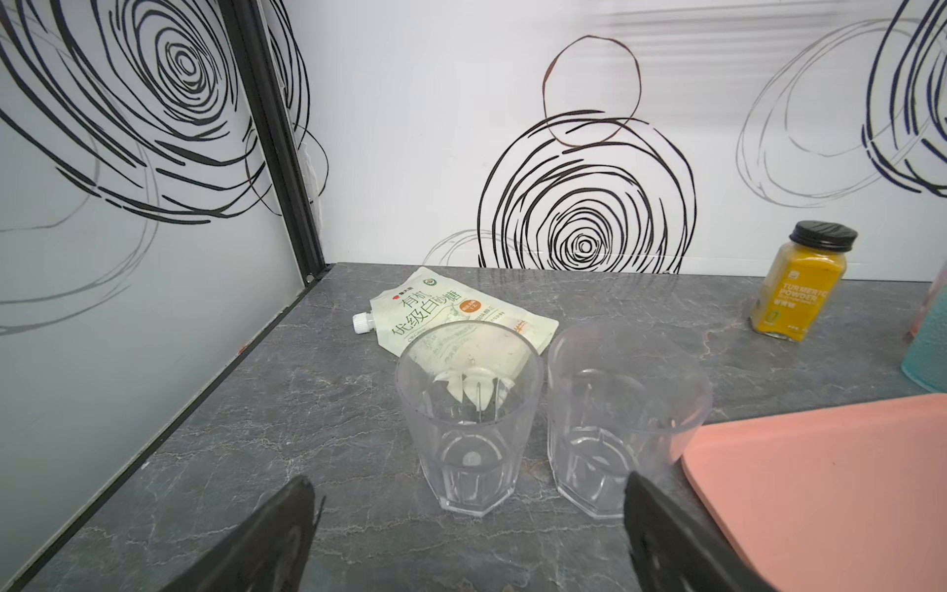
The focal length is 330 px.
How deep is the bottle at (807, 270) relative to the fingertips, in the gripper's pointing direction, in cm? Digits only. 22.3
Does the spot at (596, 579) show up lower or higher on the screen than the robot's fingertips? lower
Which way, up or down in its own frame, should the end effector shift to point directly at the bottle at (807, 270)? down
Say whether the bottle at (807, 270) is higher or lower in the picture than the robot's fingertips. higher
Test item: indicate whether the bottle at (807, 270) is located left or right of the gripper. right
